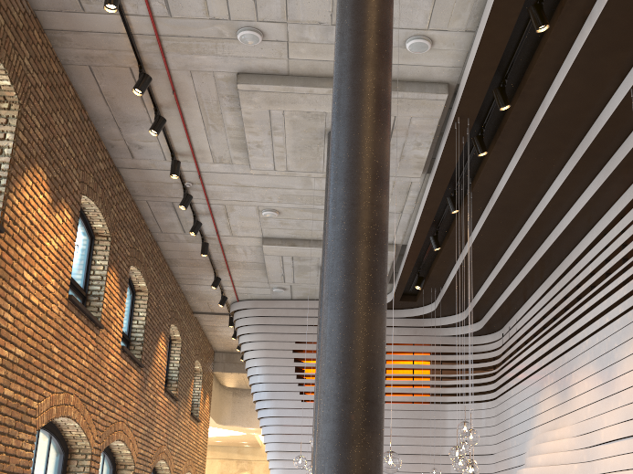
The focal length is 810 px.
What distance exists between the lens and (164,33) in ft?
27.5

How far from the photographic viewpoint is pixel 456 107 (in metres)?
9.17

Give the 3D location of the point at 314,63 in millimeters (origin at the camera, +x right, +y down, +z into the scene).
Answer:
(-19, -1856, 8767)

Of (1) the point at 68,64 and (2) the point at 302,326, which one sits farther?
(2) the point at 302,326

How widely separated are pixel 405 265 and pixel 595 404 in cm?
504

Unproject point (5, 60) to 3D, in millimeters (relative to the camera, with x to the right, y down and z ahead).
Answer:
(-2833, -1602, 7470)

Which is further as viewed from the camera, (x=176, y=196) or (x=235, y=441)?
(x=235, y=441)

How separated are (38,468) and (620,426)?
7004 millimetres

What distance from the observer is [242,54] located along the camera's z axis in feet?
28.4

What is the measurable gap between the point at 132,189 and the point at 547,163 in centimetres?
610

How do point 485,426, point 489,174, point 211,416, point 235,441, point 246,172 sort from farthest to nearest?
point 235,441
point 211,416
point 485,426
point 246,172
point 489,174

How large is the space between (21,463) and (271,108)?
474cm

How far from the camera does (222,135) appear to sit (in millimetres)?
10468

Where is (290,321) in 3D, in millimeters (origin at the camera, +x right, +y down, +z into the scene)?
(-583, 1855, 17659)

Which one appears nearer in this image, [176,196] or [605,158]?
[605,158]

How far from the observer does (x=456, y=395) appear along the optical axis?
1678 cm

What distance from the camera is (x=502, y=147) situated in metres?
9.97

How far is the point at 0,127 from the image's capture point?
306 inches

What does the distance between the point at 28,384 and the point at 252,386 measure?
978cm

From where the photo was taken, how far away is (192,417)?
1988 centimetres

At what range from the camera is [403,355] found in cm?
1713

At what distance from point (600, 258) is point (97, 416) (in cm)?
712

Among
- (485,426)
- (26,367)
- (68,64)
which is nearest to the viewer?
(26,367)
